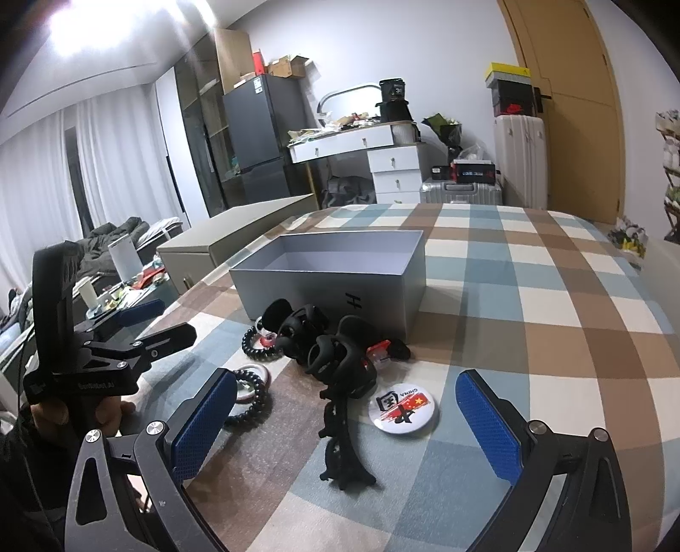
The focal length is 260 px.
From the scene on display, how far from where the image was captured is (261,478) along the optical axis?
0.13 metres

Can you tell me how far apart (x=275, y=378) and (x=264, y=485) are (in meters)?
0.09

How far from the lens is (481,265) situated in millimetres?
298

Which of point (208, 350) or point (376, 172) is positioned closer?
point (208, 350)

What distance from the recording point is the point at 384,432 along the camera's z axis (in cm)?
14.7

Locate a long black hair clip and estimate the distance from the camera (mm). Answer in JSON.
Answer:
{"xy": [342, 442], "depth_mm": 137}

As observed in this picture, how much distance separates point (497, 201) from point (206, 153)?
266.7 cm

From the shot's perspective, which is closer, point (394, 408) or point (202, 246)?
point (394, 408)

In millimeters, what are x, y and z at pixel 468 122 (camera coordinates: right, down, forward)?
(885, -1270, 1470)

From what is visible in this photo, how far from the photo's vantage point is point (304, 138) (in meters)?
1.69

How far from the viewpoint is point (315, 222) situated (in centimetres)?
57.8

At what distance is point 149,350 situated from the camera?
13.7 centimetres

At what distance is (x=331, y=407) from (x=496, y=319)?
0.533 ft

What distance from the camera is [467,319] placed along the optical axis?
0.22 meters

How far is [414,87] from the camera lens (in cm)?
148.6

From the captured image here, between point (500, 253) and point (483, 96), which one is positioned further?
point (483, 96)

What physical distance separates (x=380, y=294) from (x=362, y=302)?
0.057 feet

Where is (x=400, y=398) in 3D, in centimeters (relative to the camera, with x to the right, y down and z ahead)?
(3.5, 6.8, 16.0)
